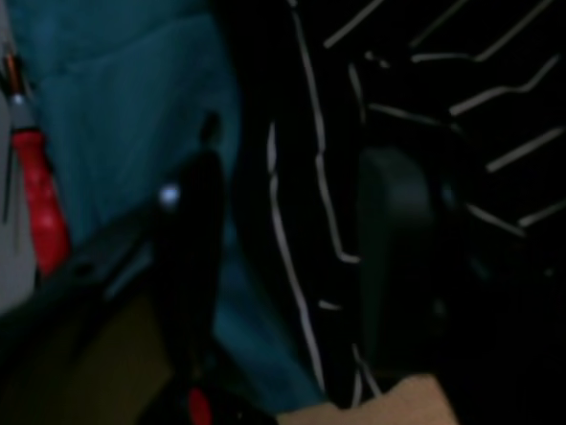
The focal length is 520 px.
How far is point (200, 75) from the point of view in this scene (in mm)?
277

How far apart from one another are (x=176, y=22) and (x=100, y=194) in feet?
0.326

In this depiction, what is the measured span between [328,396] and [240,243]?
0.088 m

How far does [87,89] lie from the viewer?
289 millimetres

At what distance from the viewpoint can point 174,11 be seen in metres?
0.280

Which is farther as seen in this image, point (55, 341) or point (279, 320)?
point (279, 320)

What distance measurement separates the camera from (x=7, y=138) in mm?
300

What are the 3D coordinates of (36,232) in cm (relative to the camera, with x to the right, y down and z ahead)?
(-12.8, 1.1, 27.8)

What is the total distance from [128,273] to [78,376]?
0.018m

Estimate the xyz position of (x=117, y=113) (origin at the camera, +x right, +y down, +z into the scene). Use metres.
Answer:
(-0.088, -0.052, 0.285)

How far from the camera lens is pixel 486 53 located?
239 mm

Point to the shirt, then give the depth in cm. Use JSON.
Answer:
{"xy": [546, 75], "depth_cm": 22.2}

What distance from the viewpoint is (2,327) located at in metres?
0.071

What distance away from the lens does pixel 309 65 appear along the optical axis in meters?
0.257

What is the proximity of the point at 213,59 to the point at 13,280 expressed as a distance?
165 mm

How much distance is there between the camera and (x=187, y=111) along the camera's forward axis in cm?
27.9

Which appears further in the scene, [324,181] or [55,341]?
[324,181]
